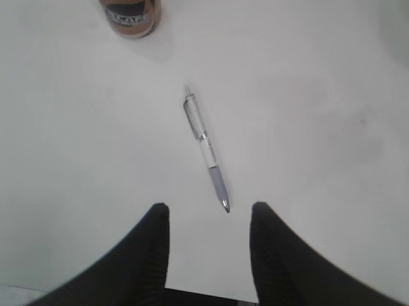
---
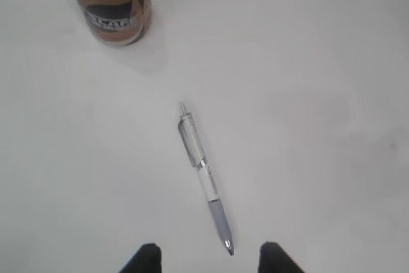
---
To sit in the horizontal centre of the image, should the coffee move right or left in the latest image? right
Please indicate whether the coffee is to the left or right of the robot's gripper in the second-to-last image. left
